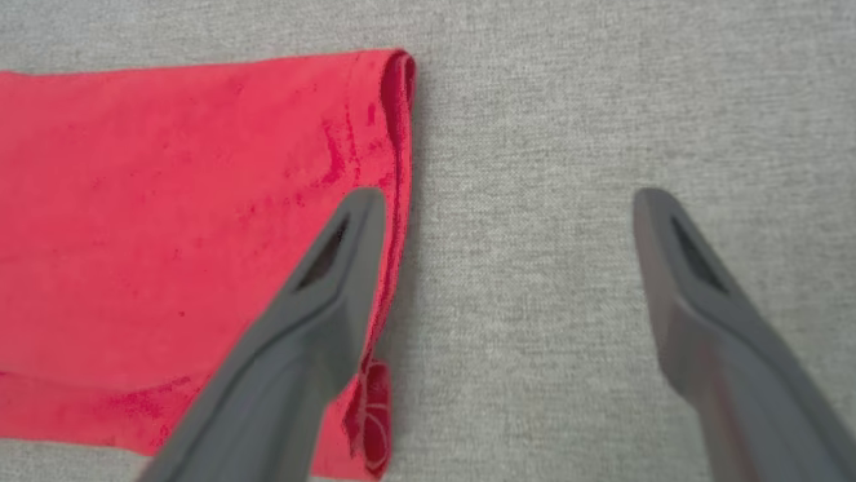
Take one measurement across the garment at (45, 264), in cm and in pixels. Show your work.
True size ≈ 13.5 cm
Edges: (45, 76), (45, 438)
Size in pixels = 438 - 76 = 362 px
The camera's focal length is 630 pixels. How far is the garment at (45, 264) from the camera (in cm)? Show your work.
Depth = focal length * true size / size in pixels = 630 * 13.5 / 362 = 23.5 cm
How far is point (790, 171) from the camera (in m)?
0.179
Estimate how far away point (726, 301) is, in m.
0.081
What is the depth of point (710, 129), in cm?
18.7
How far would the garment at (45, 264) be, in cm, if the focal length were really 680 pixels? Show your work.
Depth = focal length * true size / size in pixels = 680 * 13.5 / 362 = 25.4 cm
